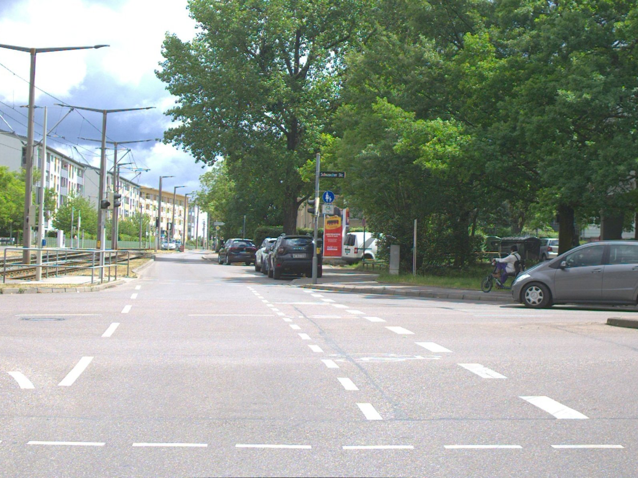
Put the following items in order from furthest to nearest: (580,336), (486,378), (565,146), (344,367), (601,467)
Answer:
(565,146), (580,336), (344,367), (486,378), (601,467)

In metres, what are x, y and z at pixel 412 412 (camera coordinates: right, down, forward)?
(0.76, 1.41, 11.15)

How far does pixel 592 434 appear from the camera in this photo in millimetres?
9998

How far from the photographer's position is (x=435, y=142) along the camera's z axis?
43.4 m

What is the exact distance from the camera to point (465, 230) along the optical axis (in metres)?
48.9

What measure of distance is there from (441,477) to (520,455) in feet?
3.50

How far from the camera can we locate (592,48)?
36235 millimetres

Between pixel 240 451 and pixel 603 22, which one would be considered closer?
pixel 240 451

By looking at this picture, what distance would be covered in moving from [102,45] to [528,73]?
23.7m

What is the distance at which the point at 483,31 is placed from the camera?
49962mm

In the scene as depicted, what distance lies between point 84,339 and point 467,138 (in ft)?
84.6

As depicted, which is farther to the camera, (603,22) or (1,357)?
(603,22)

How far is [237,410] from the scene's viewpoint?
11262 millimetres

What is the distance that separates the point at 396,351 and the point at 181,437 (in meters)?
7.39

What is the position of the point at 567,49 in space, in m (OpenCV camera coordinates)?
(6.54, -4.97, 36.08)

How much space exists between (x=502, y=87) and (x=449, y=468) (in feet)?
118

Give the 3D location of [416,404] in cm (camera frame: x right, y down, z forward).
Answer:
(83, 141, 1172)

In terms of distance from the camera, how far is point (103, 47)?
60597 mm

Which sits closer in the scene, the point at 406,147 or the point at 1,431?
the point at 1,431

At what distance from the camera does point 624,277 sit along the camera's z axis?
30018 mm

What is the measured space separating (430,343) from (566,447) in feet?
28.6

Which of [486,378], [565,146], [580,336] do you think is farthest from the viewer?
[565,146]

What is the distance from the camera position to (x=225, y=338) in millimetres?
18453
